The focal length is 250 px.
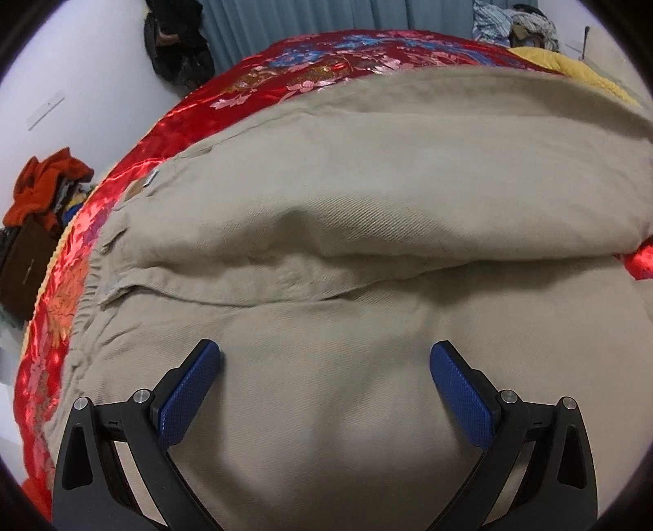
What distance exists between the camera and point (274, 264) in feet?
0.41

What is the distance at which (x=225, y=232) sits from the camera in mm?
124

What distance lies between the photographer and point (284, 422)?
3.37 inches

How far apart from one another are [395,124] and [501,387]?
18.8 centimetres

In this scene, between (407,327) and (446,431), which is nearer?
(446,431)

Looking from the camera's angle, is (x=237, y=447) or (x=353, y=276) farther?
(x=353, y=276)

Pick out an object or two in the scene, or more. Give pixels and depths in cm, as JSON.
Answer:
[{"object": "bedspread", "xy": [123, 176], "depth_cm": 27.2}, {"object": "pants", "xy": [367, 229], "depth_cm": 10.7}]

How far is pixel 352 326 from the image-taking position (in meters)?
0.11

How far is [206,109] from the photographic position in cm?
33.9

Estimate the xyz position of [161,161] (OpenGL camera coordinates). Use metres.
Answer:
(-0.209, 0.138, -0.246)

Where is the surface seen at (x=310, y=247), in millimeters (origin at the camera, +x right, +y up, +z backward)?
(-7, 11, -117)

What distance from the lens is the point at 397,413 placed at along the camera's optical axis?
8.5 centimetres

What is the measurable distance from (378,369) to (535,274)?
0.336 feet

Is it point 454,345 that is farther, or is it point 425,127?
point 425,127

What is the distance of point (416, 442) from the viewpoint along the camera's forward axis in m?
0.08

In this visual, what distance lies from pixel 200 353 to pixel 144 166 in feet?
1.00

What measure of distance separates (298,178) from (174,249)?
0.279 ft

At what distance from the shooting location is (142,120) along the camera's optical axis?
1.31 meters
